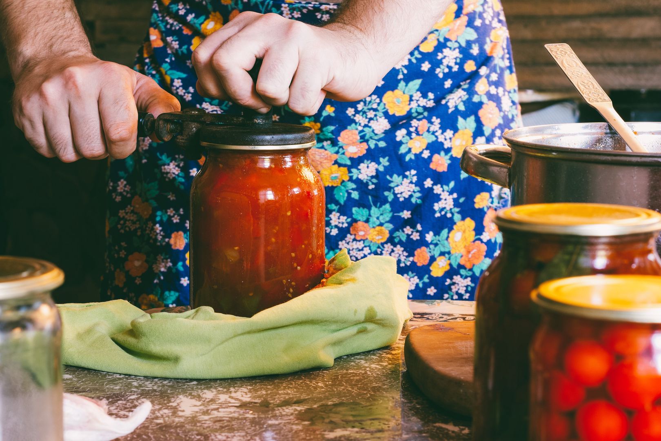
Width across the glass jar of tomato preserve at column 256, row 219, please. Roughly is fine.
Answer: 11 cm
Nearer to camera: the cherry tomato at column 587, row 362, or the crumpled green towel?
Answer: the cherry tomato
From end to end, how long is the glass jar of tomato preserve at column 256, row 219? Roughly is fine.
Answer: 15 cm
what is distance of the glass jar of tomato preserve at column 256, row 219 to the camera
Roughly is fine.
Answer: 83 cm
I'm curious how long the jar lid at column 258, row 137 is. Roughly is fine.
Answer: 9 cm
